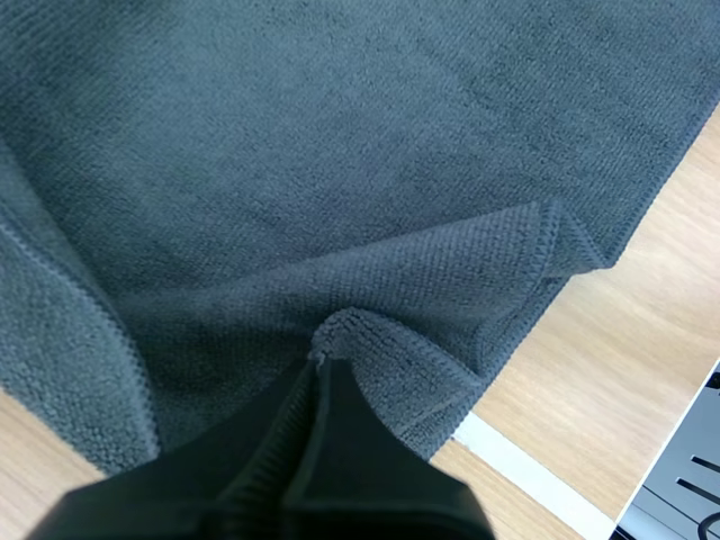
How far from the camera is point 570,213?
0.538ft

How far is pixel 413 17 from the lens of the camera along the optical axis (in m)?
0.17

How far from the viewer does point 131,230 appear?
150 mm

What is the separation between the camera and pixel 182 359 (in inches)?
5.69

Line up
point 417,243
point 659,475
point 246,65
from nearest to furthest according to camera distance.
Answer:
1. point 417,243
2. point 246,65
3. point 659,475

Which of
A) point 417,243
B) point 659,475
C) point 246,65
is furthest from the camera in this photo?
point 659,475

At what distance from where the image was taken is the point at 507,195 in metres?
0.17

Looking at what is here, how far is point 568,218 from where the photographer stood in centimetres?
16.0

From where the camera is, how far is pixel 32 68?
144mm

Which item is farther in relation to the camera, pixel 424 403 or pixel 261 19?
pixel 261 19

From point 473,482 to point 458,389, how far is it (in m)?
0.05

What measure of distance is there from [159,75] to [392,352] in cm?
13.0

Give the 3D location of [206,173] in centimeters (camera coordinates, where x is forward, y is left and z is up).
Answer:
(15.6, 5.8, 3.4)

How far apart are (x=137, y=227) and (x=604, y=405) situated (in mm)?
186

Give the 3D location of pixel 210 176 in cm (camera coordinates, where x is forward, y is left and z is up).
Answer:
(15.6, 5.6, 3.3)

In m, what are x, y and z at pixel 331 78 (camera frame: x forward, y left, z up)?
(0.165, 0.014, 0.072)

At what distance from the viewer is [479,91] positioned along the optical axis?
0.556ft

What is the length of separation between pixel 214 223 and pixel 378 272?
0.06 m

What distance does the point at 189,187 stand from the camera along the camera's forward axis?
155mm

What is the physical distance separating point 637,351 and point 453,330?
0.08m

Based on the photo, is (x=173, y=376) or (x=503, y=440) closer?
(x=173, y=376)

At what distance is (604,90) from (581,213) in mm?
53

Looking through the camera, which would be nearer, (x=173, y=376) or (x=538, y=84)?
(x=173, y=376)
